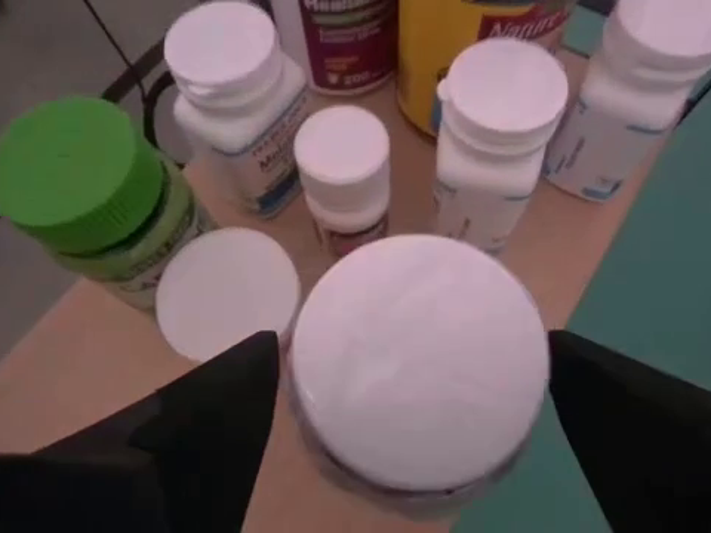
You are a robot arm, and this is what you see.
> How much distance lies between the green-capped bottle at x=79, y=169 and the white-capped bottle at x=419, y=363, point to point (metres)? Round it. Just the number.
0.10
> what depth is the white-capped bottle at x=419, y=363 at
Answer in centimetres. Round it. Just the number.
9
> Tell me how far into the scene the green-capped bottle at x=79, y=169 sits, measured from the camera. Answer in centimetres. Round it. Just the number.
12
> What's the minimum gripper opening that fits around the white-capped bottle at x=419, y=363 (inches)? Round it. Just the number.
2
